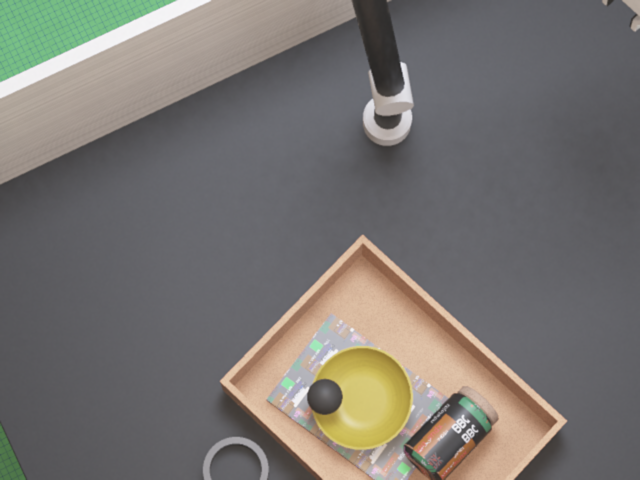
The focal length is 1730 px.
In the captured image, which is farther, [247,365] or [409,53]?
[409,53]

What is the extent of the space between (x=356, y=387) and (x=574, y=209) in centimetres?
43.4

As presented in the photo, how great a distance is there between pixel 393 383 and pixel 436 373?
0.078 m

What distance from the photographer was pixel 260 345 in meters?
2.505

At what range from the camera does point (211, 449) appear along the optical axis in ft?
8.260

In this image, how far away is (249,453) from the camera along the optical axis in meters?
2.540

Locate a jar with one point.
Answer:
[451, 434]

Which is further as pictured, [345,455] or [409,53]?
[409,53]

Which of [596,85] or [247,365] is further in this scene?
[596,85]

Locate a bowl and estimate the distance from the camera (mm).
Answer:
(366, 397), 2535 mm

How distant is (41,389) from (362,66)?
0.697 metres

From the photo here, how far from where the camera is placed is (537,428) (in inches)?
100.27

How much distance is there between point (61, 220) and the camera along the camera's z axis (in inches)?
103.51

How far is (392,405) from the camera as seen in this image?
8.286 feet

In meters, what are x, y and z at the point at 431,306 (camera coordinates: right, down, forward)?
(0.162, 0.097, 2.525)

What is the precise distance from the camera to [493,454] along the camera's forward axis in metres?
2.537

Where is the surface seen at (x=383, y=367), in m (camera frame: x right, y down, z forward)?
(0.093, 0.186, 2.529)

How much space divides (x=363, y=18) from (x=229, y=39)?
0.408m

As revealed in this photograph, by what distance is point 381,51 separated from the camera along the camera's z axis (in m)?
2.299
